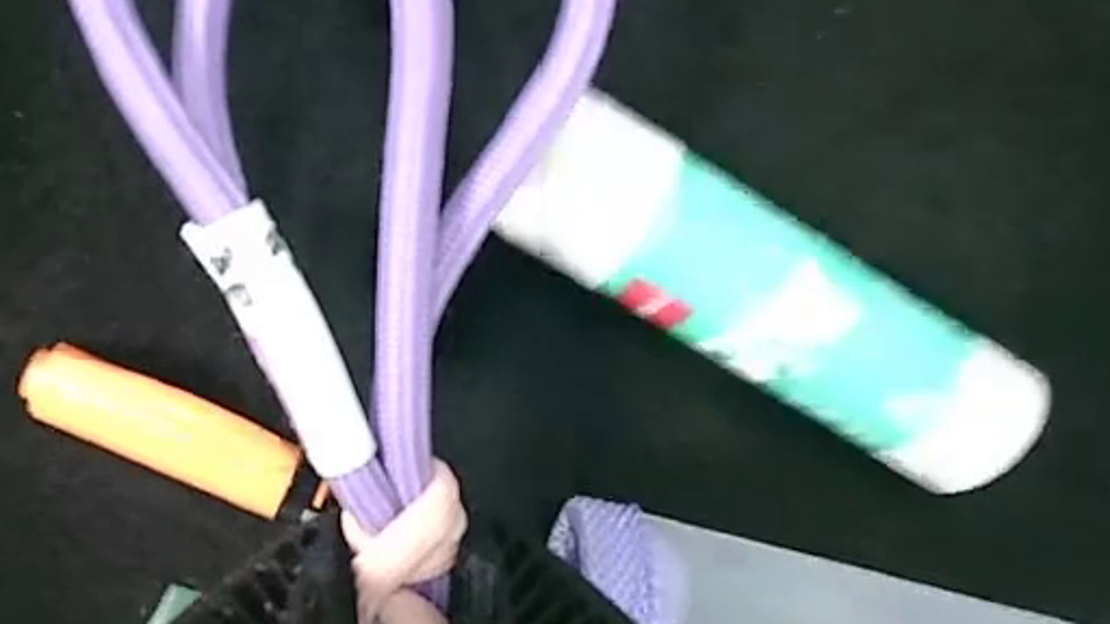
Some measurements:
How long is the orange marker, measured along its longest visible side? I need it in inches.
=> 1.9
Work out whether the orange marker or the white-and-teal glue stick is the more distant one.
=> orange marker
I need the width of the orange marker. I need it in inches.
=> 0.5
